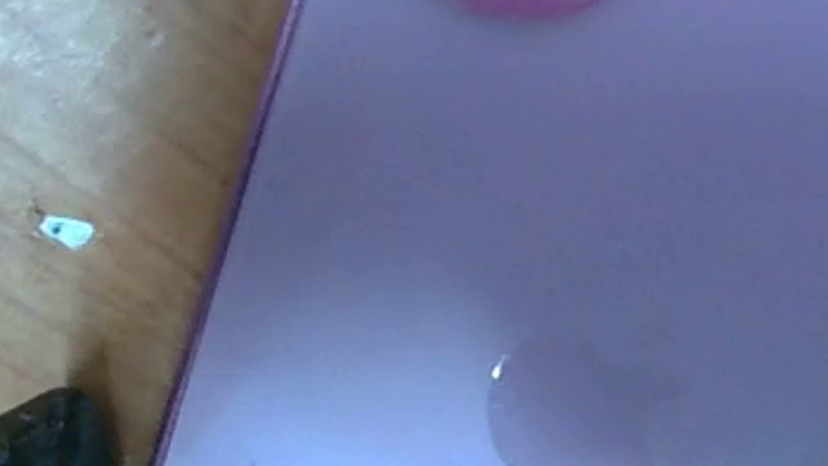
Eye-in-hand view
- What horizontal-and-vertical displacement aligns the gripper with the lavender case located at (639, 268)?
- About 0.4 inches to the right and 1.0 inches up.
- Estimate how far from the lens the lavender case located at (639, 268) is.
- The camera is 3.2 inches from the lavender case located at (639, 268).
